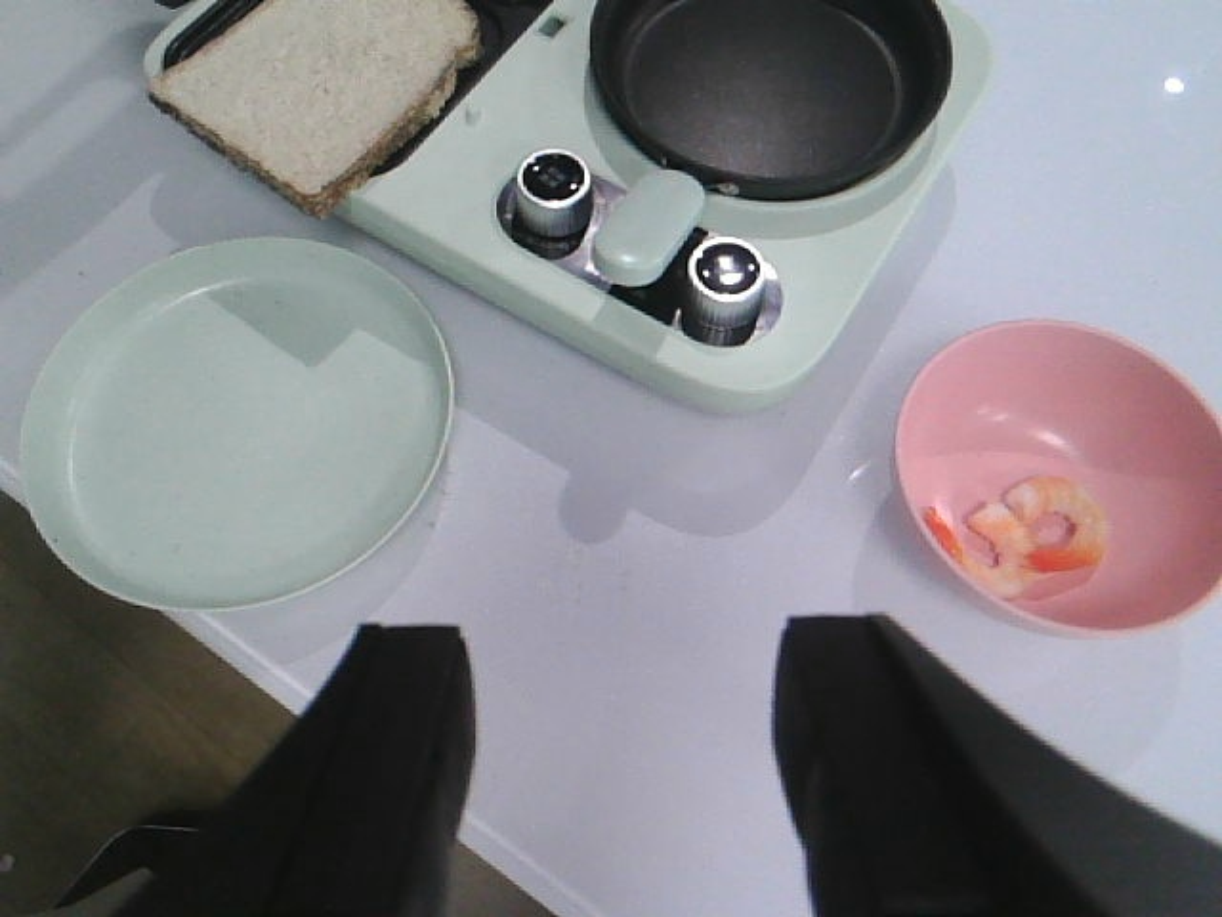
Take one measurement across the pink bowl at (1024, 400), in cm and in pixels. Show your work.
Real size ≈ 12.4 cm
Opposite edges: (1058, 321), (1058, 627)
Size in pixels = 627 − 321 = 306 px
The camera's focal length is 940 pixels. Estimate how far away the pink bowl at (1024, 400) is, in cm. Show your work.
Depth = focal length × real size / size in pixels = 940 × 12.4 / 306 = 38.1 cm
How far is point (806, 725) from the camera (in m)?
0.096
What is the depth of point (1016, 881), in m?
0.072
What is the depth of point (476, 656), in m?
0.391
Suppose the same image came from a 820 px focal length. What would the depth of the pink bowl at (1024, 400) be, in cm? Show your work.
Depth = focal length × real size / size in pixels = 820 × 12.4 / 306 = 33.2 cm
